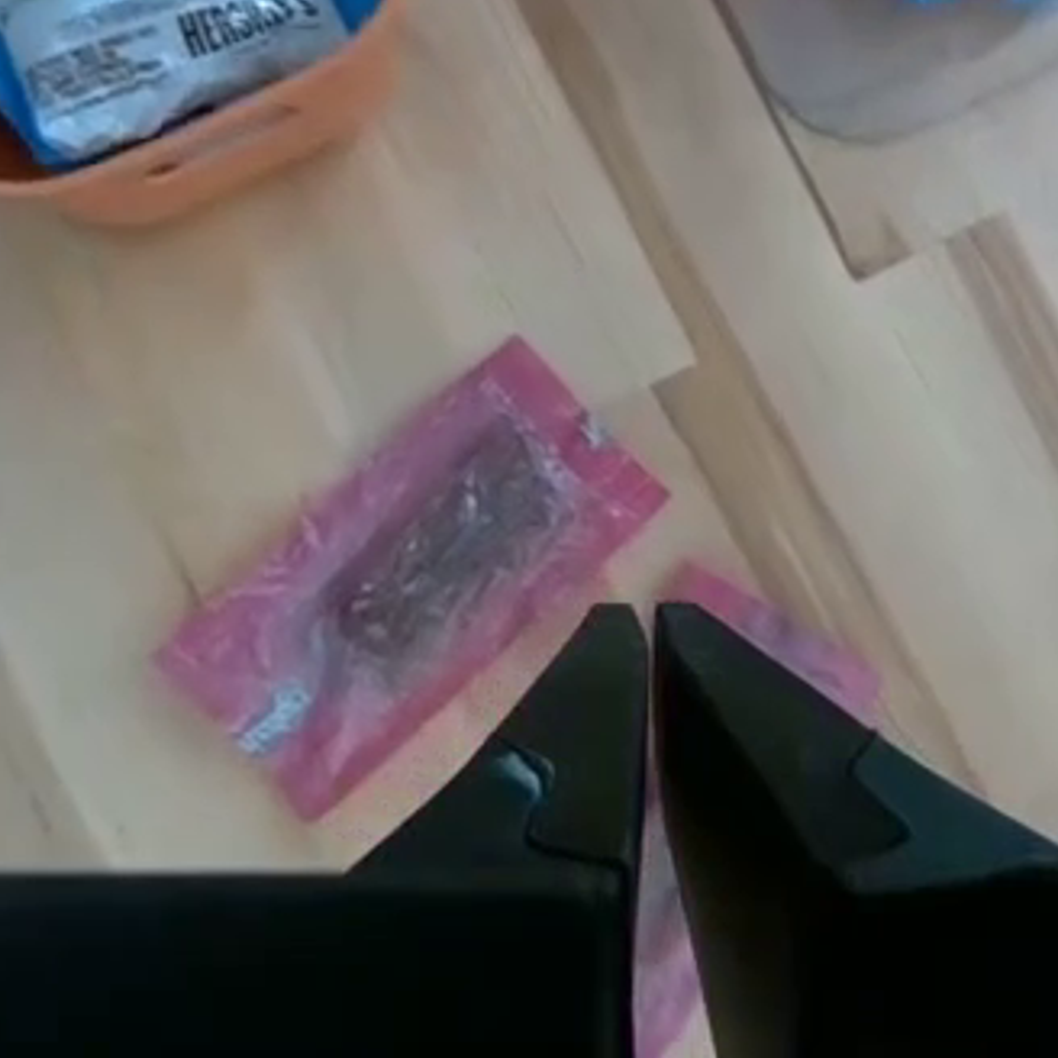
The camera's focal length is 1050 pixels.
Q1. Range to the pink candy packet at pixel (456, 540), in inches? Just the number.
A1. 9.6

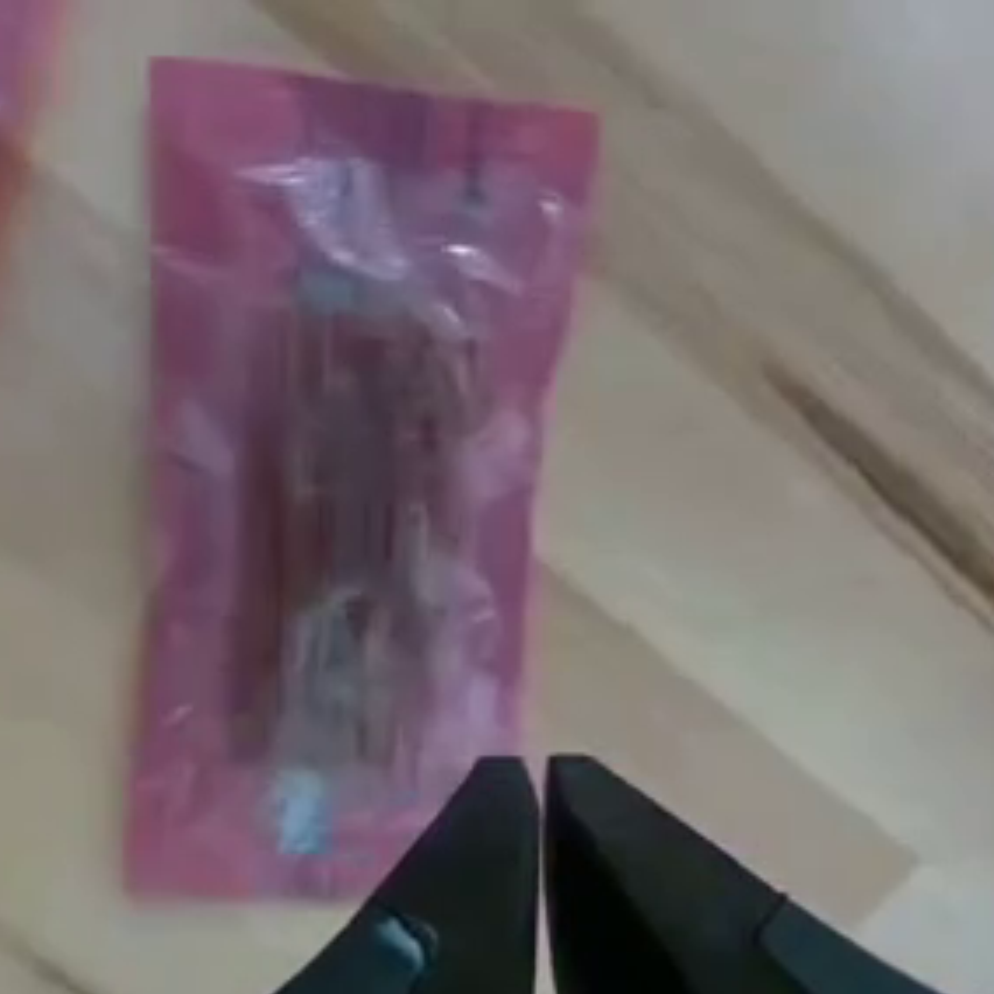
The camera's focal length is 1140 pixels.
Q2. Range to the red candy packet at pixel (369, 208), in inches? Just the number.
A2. 5.8

